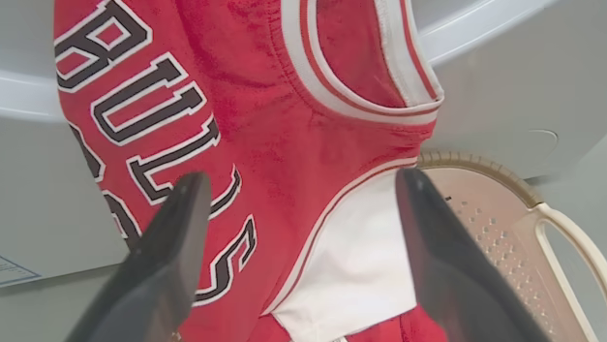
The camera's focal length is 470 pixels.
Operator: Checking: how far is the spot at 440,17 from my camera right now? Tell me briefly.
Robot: Depth: 21.5 centimeters.
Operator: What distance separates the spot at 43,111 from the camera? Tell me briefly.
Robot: Estimated at 22.1 centimeters.
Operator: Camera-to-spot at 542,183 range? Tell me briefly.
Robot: 49.9 centimeters, roughly.
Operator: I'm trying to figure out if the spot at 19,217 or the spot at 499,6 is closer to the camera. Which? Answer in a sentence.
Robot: The spot at 499,6 is closest.
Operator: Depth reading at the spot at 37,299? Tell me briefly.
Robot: About 42.8 centimeters from the camera.
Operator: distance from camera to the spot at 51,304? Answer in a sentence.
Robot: The camera is 42.8 centimeters from the spot at 51,304.
